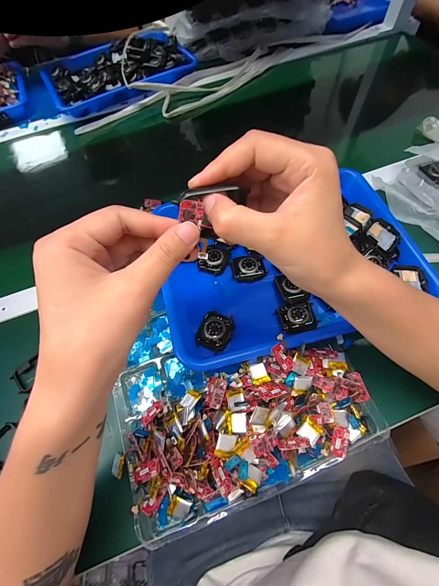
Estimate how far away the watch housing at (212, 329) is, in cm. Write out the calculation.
Edges: (222, 314), (207, 349)
True size ≈ 4.4 cm
Apparent size = √((222 − 207)² + (349 − 314)²) = 38 px
Focal length ≈ 270 px
Distance = focal length × true size ÷ apparent size = 270 × 4.4 ÷ 38 = 31.3 cm
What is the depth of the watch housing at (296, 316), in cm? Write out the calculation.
Edges: (279, 322), (314, 314)
True size ≈ 4.2 cm
Apparent size = √((314 − 279)² + (322 − 314)²) = 36 px
Distance = focal length × true size ÷ apparent size = 270 × 4.2 ÷ 36 = 31.5 cm
